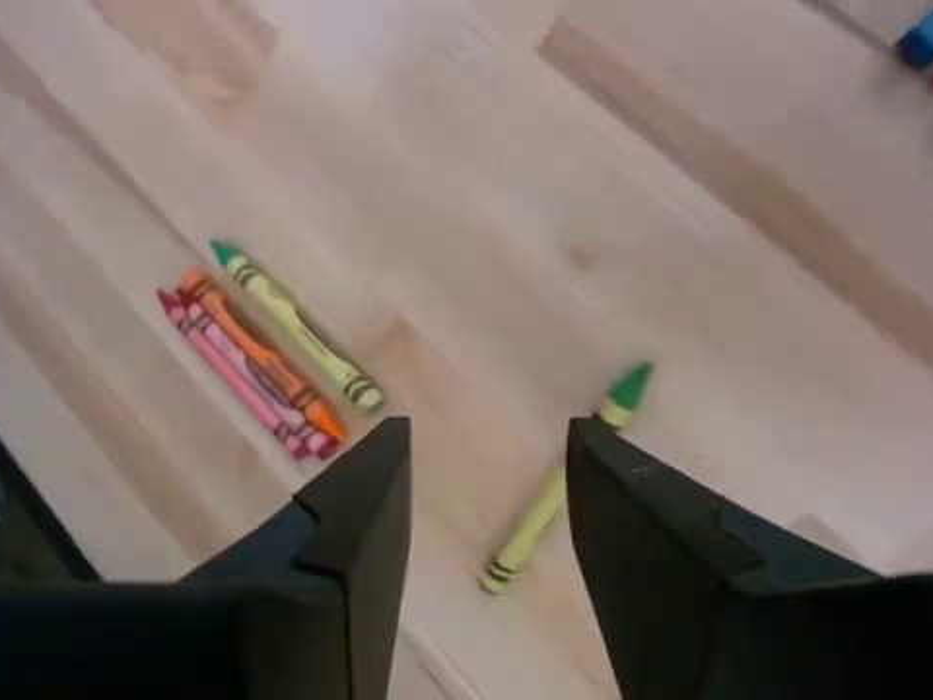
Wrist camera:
Of the two ends of the x-interval covering the blue crayon at (932, 39) and the orange crayon at (201, 288), which, right or left, is set by the blue crayon at (932, 39)?
Answer:
Right
If this photo were mirrored horizontally, which would appear on the right, the yellow-green crayon at (257, 282) or the blue crayon at (932, 39)?
Answer:
The yellow-green crayon
To push the orange crayon at (201, 288) off the nearer of the photo's left and right edges, which side of it do I poke, left or right?
Answer:
Right
Within the frame, could more equal-width items be lined up side by side to the left of the yellow-green crayon at (257, 282) than to its right?
Answer:
No
Were the two exactly the same model, which would appear tinier in this gripper's view, the yellow-green crayon at (257, 282) or the blue crayon at (932, 39)?
Answer:
The yellow-green crayon
Suppose scene points in front of the lens get negative z values. Which object's z is the minimum of the two, the orange crayon at (201, 288) or the blue crayon at (932, 39)?
Answer:
The orange crayon
